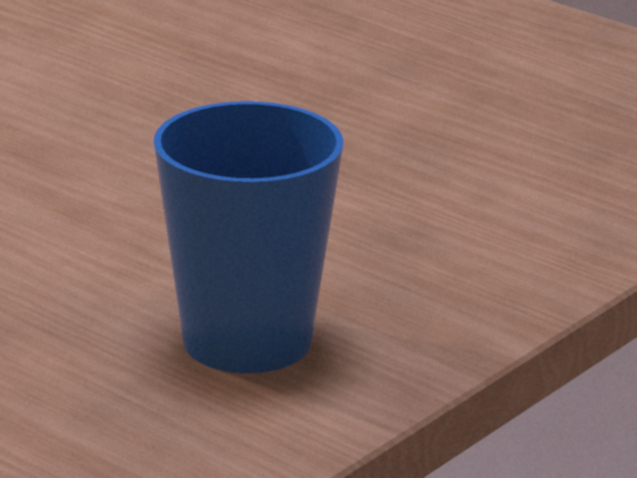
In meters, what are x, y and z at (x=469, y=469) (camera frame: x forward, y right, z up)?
(2.745, 0.161, -0.246)

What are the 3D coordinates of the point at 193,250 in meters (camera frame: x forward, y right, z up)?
(1.082, -0.053, -0.005)

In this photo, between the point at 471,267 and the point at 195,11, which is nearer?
the point at 471,267

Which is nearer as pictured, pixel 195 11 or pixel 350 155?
pixel 350 155

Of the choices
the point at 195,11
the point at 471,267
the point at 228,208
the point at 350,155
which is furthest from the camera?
the point at 195,11

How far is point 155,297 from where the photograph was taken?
1.168 metres

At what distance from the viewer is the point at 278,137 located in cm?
112.5

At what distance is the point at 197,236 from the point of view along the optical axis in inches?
42.37

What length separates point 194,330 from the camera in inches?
43.62

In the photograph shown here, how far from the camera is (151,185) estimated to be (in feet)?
4.169

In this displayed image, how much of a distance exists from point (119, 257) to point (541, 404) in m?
1.709

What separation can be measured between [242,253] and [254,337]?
0.144 ft

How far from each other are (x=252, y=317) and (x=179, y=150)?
0.264ft

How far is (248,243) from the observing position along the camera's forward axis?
3.513ft

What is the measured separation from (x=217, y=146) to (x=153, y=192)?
0.144 m

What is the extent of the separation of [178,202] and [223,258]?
3.0cm

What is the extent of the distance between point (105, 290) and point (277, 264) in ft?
0.407

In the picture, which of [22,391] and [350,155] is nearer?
[22,391]

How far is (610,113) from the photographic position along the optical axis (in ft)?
4.458

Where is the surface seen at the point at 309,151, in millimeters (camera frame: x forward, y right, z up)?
(1118, -4, 38)

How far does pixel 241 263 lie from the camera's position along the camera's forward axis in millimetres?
1076

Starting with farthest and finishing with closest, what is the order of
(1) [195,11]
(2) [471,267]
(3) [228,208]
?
(1) [195,11], (2) [471,267], (3) [228,208]

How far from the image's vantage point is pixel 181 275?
1.098 metres
